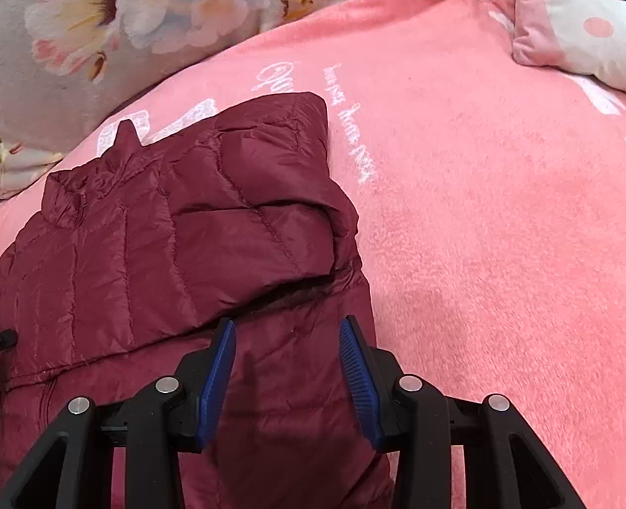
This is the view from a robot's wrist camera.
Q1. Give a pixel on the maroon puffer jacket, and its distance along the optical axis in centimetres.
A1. (167,245), 19 centimetres

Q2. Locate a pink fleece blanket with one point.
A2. (483,225)

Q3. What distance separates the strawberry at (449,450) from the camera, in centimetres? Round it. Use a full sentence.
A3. This image doesn't seem to have a strawberry in it.

